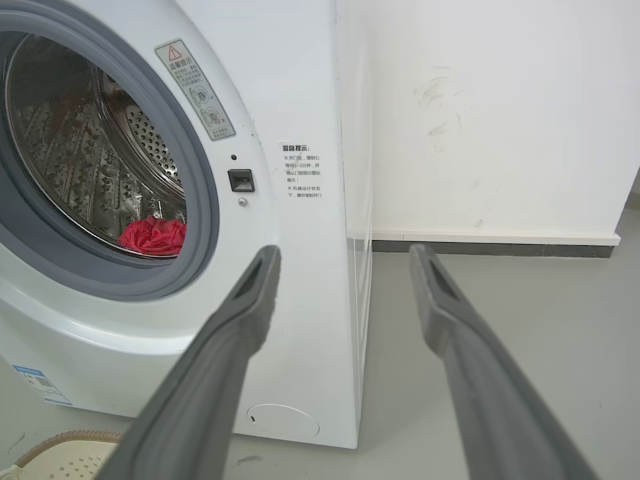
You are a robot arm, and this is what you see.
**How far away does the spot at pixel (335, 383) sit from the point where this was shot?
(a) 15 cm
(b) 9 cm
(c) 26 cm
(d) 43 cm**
(d)

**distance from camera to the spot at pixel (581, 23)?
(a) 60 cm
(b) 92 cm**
(a)

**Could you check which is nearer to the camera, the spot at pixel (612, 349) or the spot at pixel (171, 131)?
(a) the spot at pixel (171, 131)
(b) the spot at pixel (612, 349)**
(a)

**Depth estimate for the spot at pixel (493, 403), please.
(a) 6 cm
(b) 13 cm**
(a)

